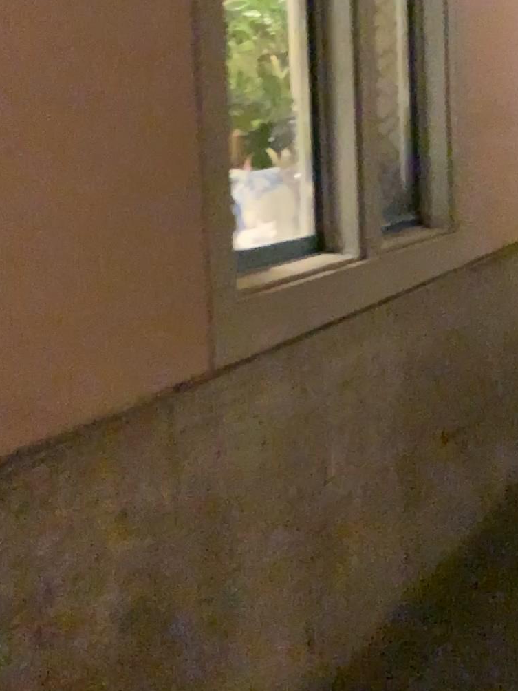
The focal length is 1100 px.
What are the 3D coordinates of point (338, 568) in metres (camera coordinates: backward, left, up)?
(-3.13, -0.22, -0.61)

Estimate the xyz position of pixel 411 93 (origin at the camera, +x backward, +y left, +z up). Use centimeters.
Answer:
(-404, -57, 94)

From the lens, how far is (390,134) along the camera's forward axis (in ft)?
12.2

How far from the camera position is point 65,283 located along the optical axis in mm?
1948

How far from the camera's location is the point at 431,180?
164 inches

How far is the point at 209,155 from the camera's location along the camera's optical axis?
2442 mm

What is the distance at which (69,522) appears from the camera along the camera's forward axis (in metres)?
1.95

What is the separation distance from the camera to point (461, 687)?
3.20 m

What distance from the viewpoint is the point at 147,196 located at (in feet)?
7.27

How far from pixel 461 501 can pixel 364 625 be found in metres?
1.11

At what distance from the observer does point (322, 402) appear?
9.97 feet

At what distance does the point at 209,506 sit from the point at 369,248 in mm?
1327

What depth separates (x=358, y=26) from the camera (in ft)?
10.9

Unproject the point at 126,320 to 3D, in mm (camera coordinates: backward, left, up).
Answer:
(-2152, 257, 49)
